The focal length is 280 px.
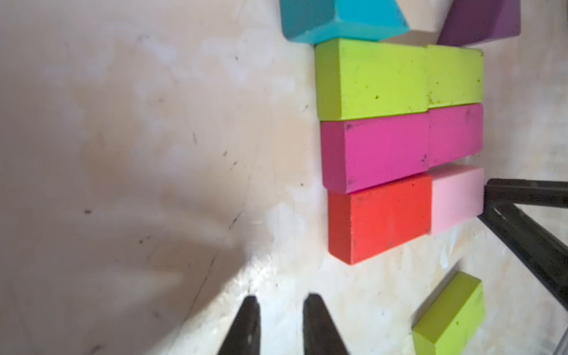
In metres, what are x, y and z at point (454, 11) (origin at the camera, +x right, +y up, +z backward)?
(0.102, 0.094, -0.165)

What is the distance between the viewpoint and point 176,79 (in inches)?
3.48

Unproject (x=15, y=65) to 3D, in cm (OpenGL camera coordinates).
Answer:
(-6.7, 2.6, -6.7)

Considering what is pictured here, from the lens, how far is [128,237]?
88 millimetres

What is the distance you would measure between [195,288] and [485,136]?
22.2 cm

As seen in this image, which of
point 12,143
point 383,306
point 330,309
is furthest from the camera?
point 383,306

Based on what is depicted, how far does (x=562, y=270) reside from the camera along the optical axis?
0.162 m

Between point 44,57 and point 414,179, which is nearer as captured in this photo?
point 44,57

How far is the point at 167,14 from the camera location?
0.084m

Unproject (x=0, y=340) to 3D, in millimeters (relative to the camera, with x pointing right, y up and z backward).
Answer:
(-72, -38, -75)

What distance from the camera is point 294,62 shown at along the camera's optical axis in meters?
0.112

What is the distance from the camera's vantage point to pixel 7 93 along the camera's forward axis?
0.067 meters

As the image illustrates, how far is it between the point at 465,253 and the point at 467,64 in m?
0.128

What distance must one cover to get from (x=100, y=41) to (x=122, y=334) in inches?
3.23

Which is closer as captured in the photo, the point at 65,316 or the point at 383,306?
the point at 65,316

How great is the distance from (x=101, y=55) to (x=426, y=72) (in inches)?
5.39

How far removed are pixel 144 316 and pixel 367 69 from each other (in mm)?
116

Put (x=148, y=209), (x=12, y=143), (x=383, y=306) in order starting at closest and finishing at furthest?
(x=12, y=143)
(x=148, y=209)
(x=383, y=306)

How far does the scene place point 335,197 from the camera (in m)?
0.125

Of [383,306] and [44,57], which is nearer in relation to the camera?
[44,57]

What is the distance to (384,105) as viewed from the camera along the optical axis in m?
0.123

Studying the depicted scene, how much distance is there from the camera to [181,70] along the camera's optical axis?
0.089m
